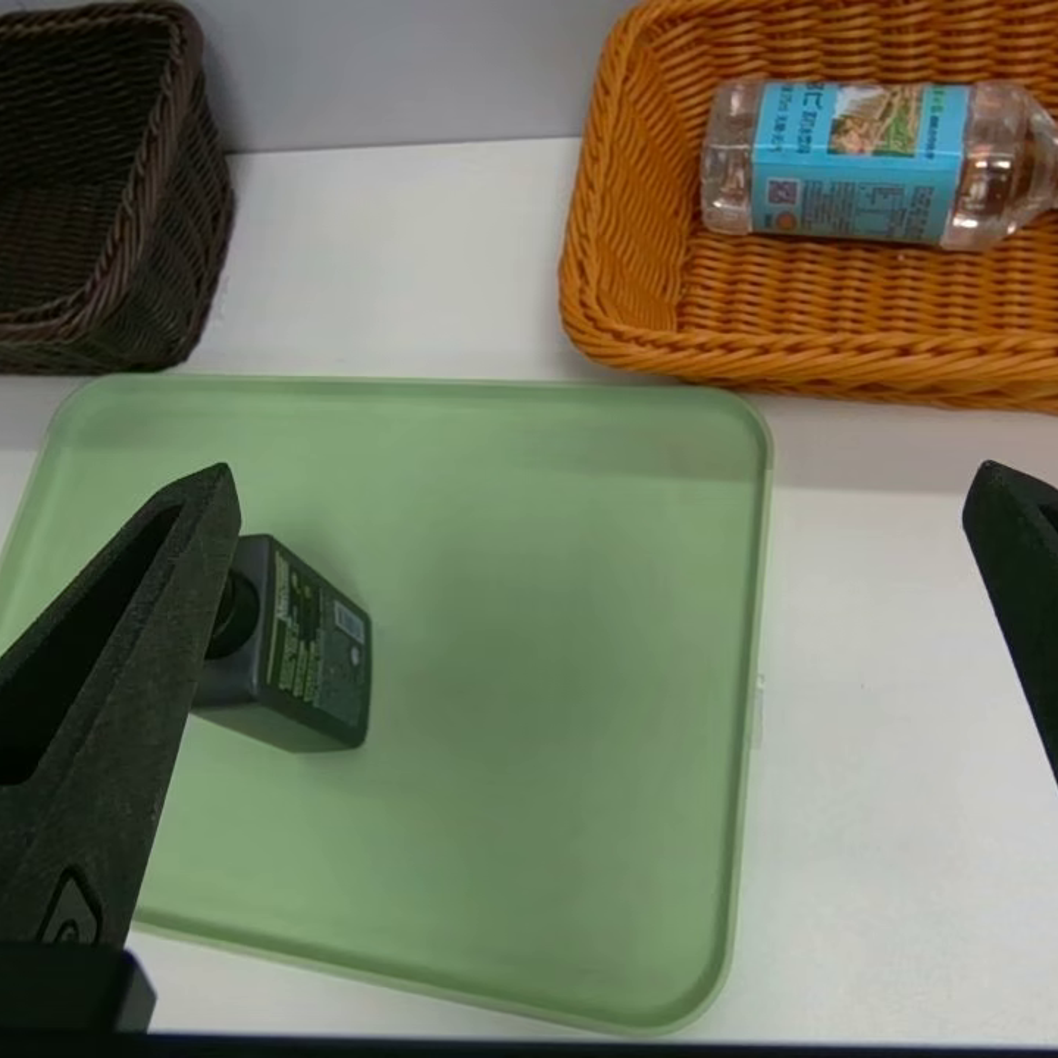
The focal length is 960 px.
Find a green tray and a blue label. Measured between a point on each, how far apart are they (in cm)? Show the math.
Green tray: at (485, 861), depth ≈ 38.7 cm
Blue label: at (857, 152), depth ≈ 39.7 cm
Difference in the image plane ≈ 33.2 cm
Depth difference = 39.7 - 38.7 = 1.0 cm
Distance = sqrt(difference in the image plane^2 + depth difference^2) = sqrt(33.2^2 + 1.0^2) = 33.2 cm
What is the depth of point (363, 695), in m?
0.416
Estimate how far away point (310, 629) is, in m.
0.366
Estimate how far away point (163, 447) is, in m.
0.509
